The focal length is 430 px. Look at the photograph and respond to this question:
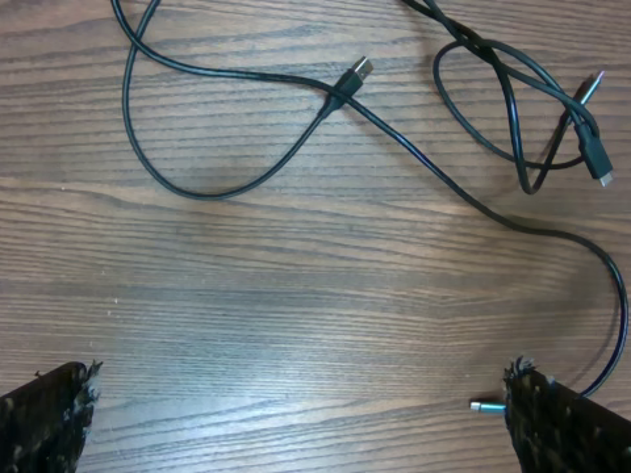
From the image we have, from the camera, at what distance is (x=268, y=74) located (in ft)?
0.973

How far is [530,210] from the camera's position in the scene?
0.342 meters

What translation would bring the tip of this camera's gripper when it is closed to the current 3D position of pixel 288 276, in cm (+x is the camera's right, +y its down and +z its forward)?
(-1.7, -0.3, 22.9)

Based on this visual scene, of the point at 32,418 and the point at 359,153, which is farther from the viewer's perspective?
the point at 359,153

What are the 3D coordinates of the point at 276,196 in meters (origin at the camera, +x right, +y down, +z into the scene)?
(-0.029, -0.029, 0.313)

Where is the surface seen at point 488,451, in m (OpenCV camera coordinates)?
(0.152, 0.189, 0.378)

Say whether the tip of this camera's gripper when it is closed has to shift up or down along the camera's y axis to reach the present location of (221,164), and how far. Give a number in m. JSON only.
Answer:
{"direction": "up", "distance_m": 0.085}

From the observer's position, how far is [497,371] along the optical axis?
364mm

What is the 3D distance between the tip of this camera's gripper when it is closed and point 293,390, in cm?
26.4

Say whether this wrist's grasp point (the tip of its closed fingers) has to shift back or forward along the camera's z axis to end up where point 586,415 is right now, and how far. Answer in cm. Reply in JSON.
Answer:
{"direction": "back", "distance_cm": 2.3}

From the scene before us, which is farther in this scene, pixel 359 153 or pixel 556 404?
pixel 359 153

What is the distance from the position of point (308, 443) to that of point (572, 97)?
0.344 meters

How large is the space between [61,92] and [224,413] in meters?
0.264

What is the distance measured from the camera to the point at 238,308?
1.063ft

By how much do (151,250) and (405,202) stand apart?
19.2 centimetres

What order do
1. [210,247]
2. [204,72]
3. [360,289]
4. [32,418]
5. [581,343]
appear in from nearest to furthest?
1. [32,418]
2. [204,72]
3. [210,247]
4. [360,289]
5. [581,343]

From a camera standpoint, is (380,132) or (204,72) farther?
(380,132)

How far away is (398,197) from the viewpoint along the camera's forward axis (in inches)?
12.81

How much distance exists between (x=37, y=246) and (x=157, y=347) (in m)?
0.112

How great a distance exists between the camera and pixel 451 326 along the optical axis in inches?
13.80

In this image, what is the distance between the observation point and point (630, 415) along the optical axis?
39.1 cm

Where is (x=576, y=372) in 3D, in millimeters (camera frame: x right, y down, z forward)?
(227, 118, 375)

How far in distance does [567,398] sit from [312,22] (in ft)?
0.932

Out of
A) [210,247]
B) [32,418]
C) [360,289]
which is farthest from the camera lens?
[360,289]

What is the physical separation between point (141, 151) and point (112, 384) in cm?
17.8

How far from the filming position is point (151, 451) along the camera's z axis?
1.102 ft

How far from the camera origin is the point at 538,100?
326 millimetres
